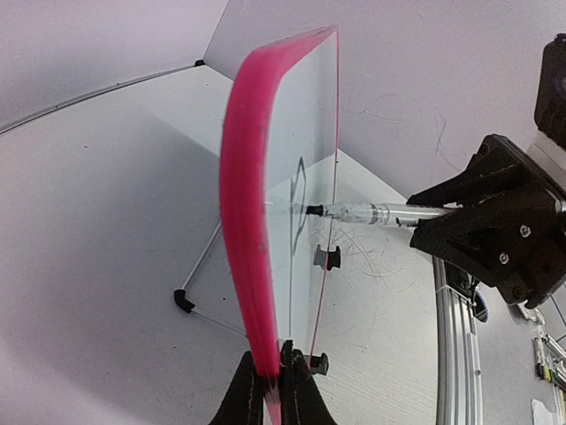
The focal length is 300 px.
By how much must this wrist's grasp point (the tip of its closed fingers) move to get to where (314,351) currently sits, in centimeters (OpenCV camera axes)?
(4.4, 11.1, 21.7)

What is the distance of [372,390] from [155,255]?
298mm

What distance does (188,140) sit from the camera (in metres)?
0.47

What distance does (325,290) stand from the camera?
1.259ft

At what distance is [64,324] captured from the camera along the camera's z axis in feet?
0.68

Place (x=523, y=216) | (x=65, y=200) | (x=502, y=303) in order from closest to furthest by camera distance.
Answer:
(x=523, y=216) → (x=65, y=200) → (x=502, y=303)

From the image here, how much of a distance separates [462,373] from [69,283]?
1.796 feet

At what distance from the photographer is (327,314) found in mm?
357

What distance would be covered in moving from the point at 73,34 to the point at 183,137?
0.25 metres

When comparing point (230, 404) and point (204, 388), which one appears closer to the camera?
point (230, 404)

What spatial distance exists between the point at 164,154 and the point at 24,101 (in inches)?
9.68

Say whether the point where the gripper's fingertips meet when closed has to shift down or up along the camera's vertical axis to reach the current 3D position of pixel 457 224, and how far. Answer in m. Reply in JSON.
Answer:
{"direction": "up", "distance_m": 0.044}

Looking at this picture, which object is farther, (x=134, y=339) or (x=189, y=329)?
(x=189, y=329)

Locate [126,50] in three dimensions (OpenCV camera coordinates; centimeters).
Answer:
(-28.1, -29.5, 47.0)

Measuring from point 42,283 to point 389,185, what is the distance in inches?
30.09

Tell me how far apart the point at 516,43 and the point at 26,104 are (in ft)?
3.15

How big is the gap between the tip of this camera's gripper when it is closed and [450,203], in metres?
0.11

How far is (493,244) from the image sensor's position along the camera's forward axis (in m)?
0.13

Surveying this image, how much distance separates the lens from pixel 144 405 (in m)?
0.20

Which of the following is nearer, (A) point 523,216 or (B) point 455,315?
(A) point 523,216

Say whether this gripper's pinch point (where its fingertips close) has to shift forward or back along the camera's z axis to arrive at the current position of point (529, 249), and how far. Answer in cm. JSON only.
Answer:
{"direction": "forward", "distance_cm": 2.4}

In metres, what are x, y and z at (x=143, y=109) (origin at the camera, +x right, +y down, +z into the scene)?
(-0.230, -0.170, 0.474)

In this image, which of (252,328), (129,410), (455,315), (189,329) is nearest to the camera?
(252,328)

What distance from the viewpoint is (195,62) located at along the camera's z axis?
29.11 inches

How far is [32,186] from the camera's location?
273 mm

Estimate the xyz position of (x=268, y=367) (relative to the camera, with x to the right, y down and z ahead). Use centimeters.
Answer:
(-0.2, 4.1, 7.1)

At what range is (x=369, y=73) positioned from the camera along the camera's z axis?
2.091ft
